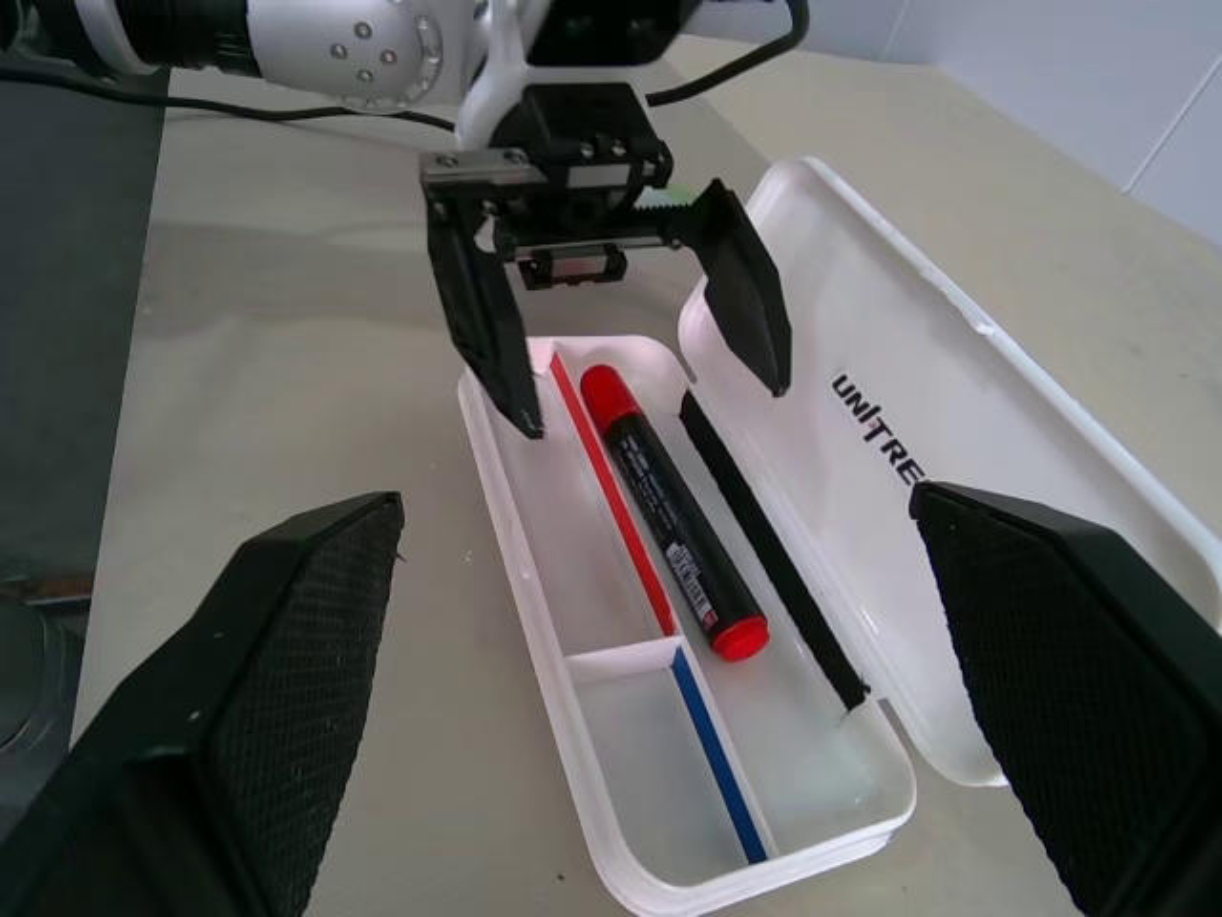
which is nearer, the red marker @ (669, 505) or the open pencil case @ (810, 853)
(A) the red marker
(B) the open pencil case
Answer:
B
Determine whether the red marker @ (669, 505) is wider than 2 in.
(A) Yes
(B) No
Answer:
B
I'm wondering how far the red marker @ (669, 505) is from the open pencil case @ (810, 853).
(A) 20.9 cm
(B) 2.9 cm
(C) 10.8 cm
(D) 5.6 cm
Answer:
C
